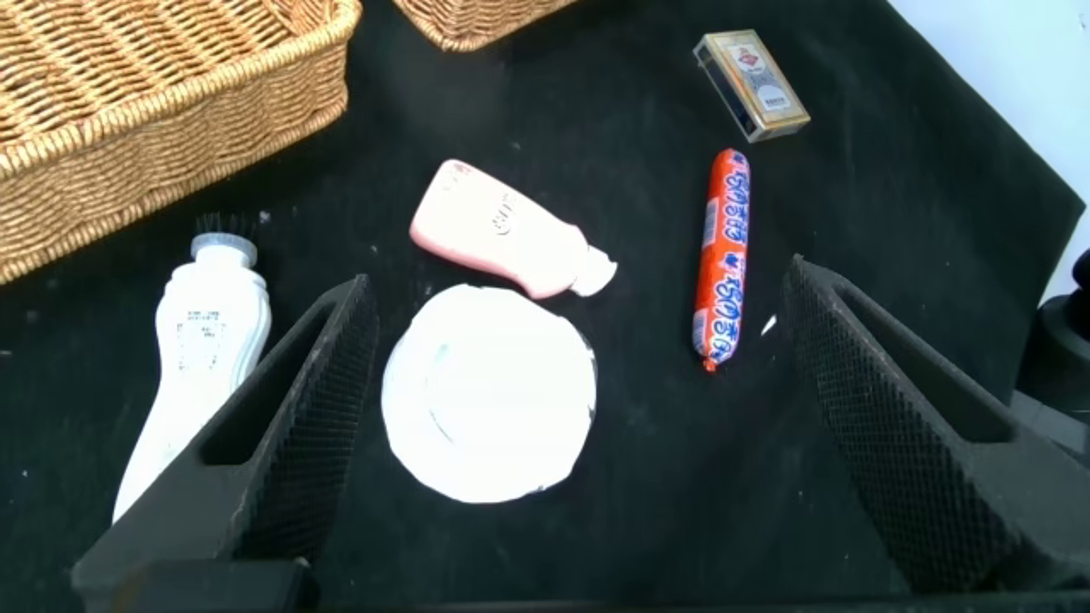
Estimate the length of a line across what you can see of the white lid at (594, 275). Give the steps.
Actual size: about 2.7 cm
Endpoints: (587, 294), (604, 253)
Size in pixels = sqrt((604 - 587)^2 + (294 - 253)^2) = 44 px
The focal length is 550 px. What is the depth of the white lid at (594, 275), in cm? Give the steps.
Distance from the camera = focal length * actual size / size in pixels = 550 * 2.7 / 44 = 33.8 cm
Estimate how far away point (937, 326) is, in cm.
43.9
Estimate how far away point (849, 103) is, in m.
0.51
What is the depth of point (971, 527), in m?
0.07
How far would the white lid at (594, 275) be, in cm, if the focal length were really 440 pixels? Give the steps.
Distance from the camera = focal length * actual size / size in pixels = 440 * 2.7 / 44 = 27.0 cm
